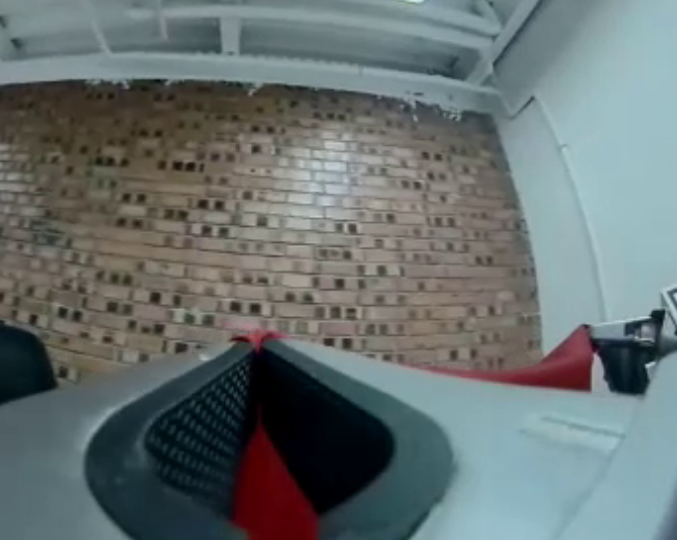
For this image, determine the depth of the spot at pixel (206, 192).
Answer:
1.156 meters.
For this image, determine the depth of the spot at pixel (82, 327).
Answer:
0.906 meters.
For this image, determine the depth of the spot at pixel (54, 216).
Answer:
0.913 meters.
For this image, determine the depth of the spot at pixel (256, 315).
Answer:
1.142 meters.
